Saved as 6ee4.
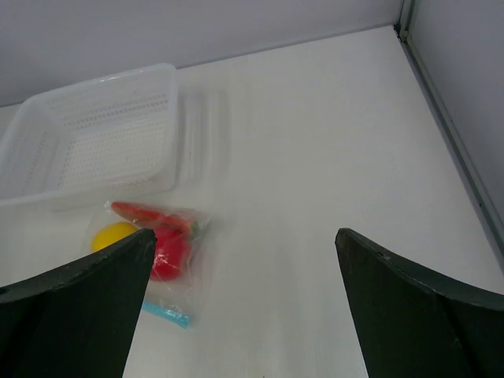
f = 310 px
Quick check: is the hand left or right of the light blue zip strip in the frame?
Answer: Right.
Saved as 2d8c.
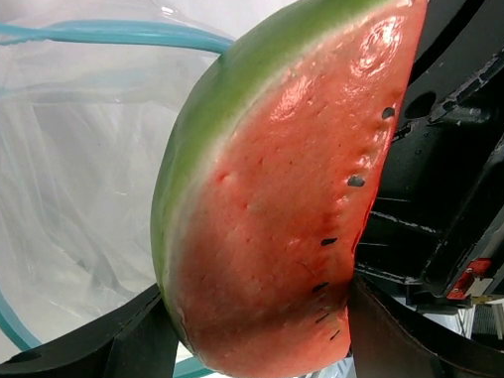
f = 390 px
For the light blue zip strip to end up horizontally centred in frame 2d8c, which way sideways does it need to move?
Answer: Right.
